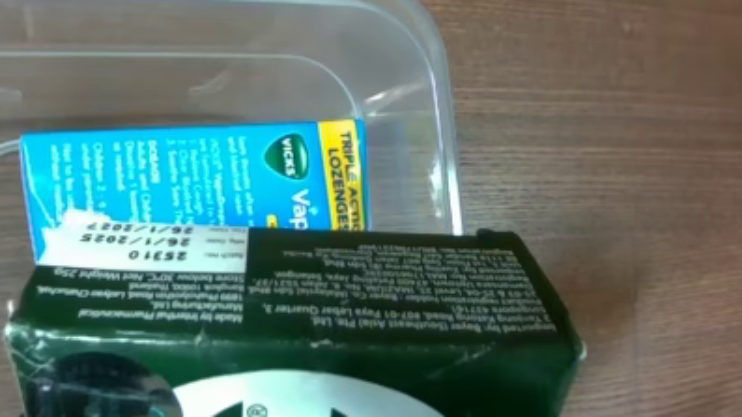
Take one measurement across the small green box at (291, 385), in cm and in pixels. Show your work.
Actual size ≈ 6.1 cm
Edges: (19, 376), (565, 396)
Apparent size = √((565 - 19)² + (396 - 376)²) = 546 px
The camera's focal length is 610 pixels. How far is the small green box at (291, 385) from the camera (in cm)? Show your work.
Depth = focal length × actual size / apparent size = 610 × 6.1 / 546 = 6.8 cm
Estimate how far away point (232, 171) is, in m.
0.14
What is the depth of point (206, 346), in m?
0.07
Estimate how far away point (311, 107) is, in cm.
23.4
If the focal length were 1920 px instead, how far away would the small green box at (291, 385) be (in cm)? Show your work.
Depth = focal length × actual size / apparent size = 1920 × 6.1 / 546 = 21.5 cm
